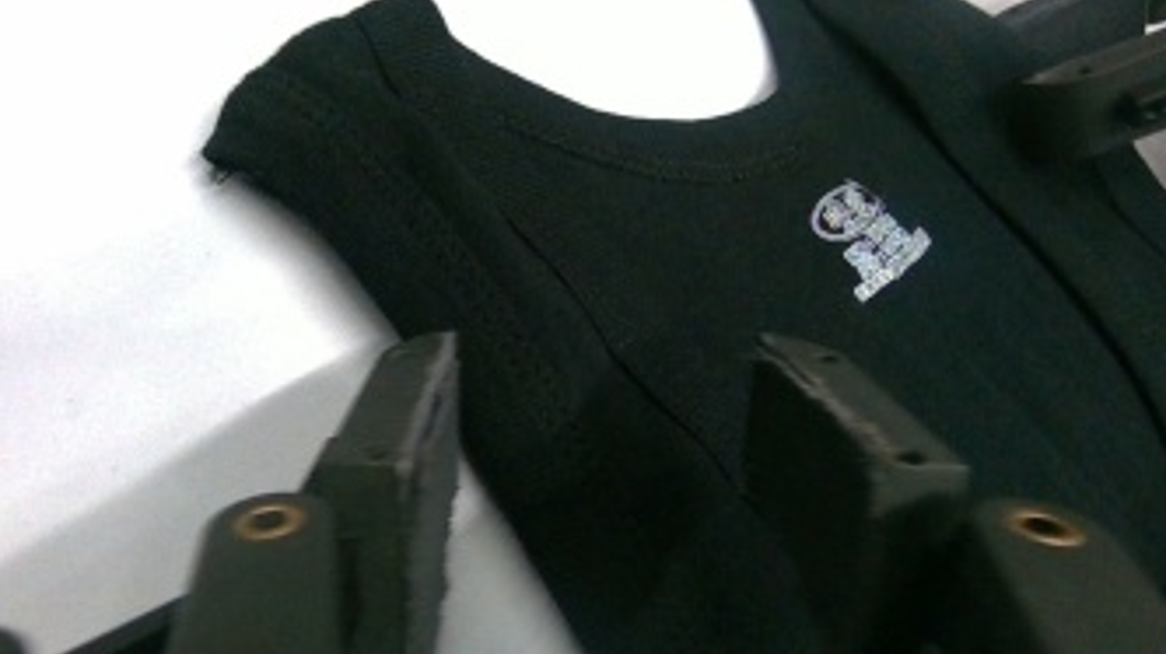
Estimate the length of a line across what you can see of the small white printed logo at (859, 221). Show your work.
Real size ≈ 2.3 cm
Opposite edges: (837, 190), (898, 275)
Size in pixels = √((898 − 837)² + (275 − 190)²) = 105 px
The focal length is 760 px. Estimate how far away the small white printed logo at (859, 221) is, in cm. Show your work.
Depth = focal length × real size ÷ size in pixels = 760 × 2.3 ÷ 105 = 16.6 cm
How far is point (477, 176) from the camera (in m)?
0.135
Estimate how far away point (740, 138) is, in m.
0.167
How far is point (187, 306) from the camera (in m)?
0.110
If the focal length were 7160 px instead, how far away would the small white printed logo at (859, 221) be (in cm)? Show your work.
Depth = focal length × real size ÷ size in pixels = 7160 × 2.3 ÷ 105 = 156.8 cm
